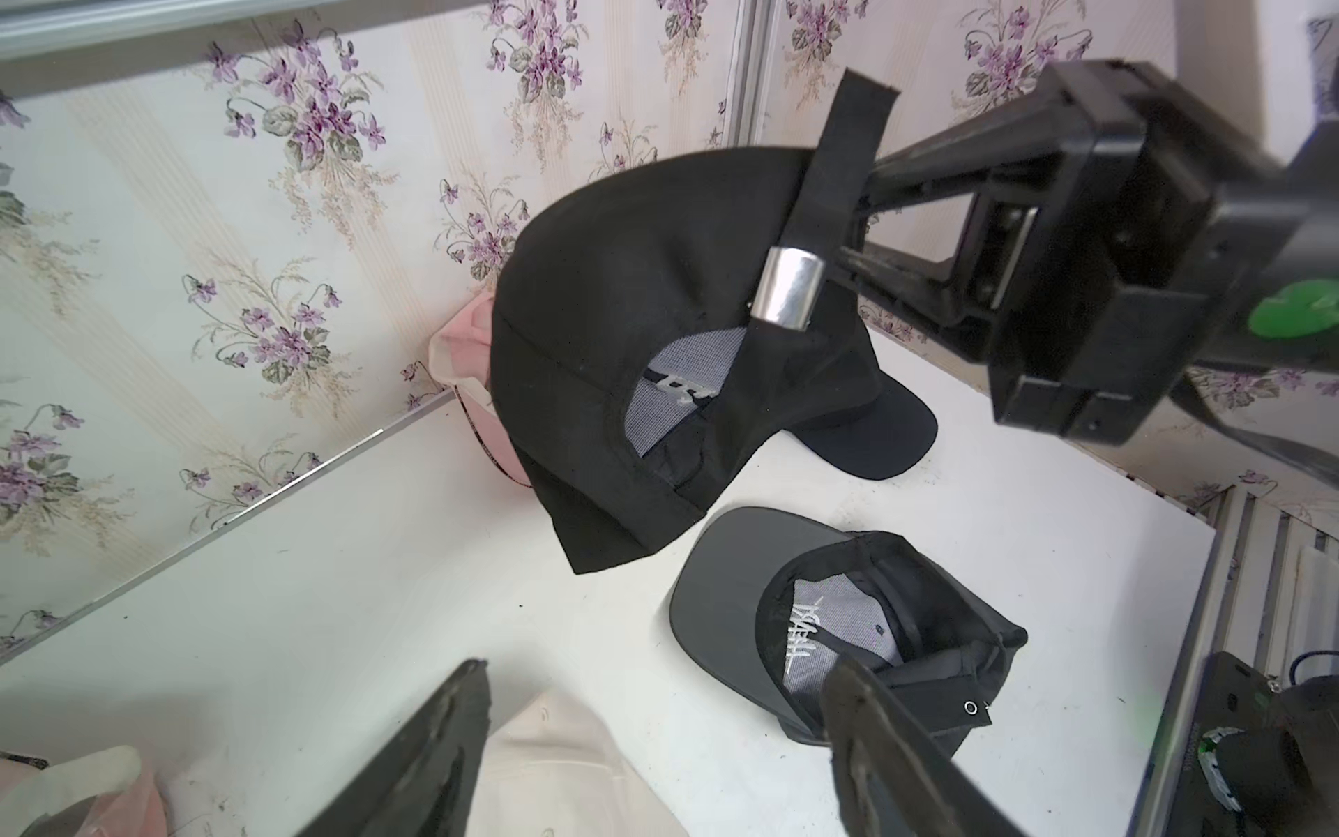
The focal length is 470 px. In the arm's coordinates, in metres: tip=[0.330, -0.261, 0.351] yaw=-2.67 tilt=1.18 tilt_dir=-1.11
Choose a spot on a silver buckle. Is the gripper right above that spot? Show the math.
Silver buckle: at (786, 291)
Where the gripper would land: (655, 802)
Error right in the picture: about 0.038 m
Error up in the picture: about 0.095 m
Picture right, in the arm's axes = (cos(yaw), sin(yaw)) = (cos(-2.67), sin(-2.67)) = (-0.891, -0.454)
Picture up, in the arm's axes = (-sin(yaw), cos(yaw)) = (0.454, -0.891)
Move = error right * picture right + error up * picture up = 0.038 * (-0.891, -0.454) + 0.095 * (0.454, -0.891) = (0.009, -0.102) m
New position = tip + move = (0.330, -0.261) + (0.009, -0.102) = (0.339, -0.363) m
Length of the move = sqrt(0.009^2 + (-0.102)^2) = 0.102 m
Lined up (within 0.02 m)? 0.102 >= 0.02, so no
